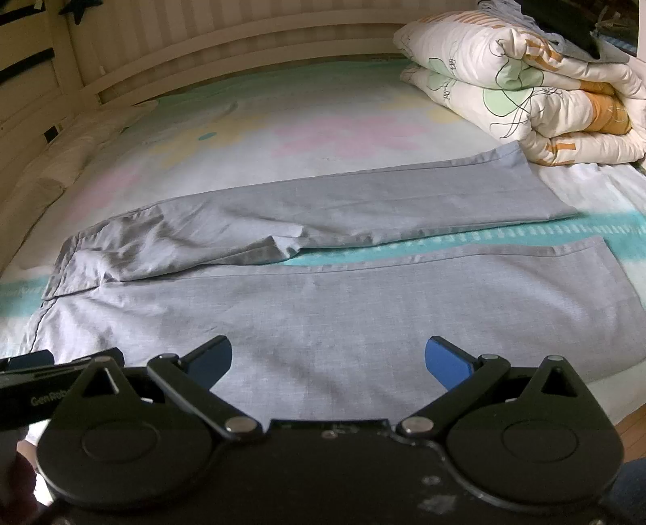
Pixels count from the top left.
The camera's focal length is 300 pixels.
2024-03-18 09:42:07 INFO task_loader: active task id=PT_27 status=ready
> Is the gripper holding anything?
No, the gripper's jaws are open and empty.
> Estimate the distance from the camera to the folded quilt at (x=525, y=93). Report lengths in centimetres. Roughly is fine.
41 centimeters
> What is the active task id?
PT_27
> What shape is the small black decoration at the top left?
Star
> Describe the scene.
A pair of grey trousers is laid out on a bed with a pale, colourful patterned sheet. A folded quilt with green and orange designs sits at the back right, and a cream bed frame runs along the back. The black gripper with blue-tipped jaws is in the foreground.
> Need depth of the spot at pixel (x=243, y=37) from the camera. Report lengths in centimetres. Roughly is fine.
104 centimeters
